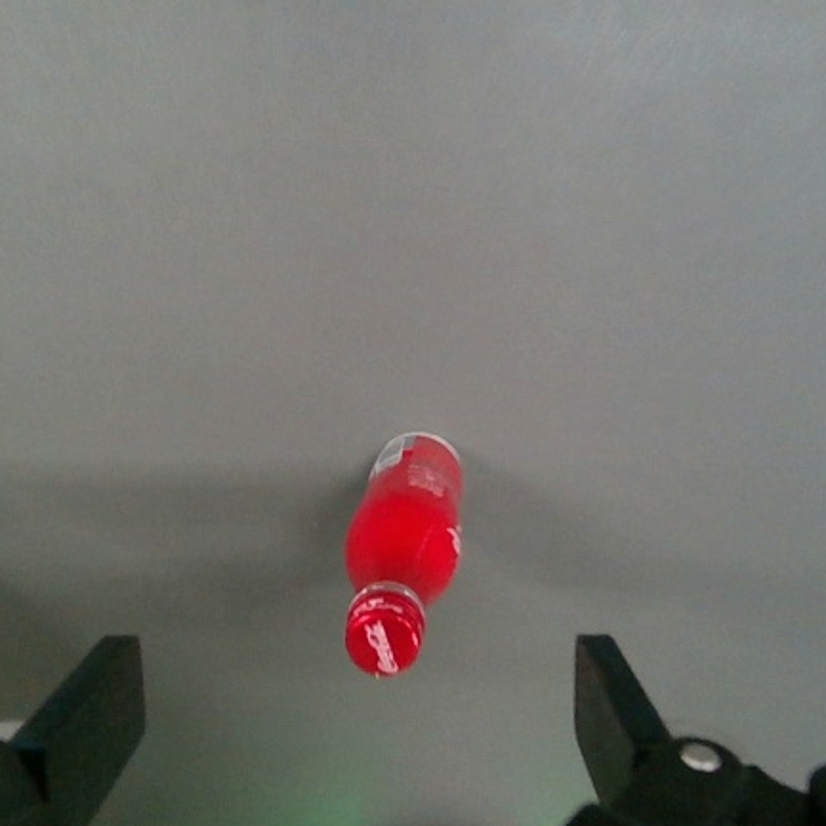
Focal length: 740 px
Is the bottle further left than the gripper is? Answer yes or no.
no
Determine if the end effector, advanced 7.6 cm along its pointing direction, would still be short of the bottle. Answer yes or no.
yes
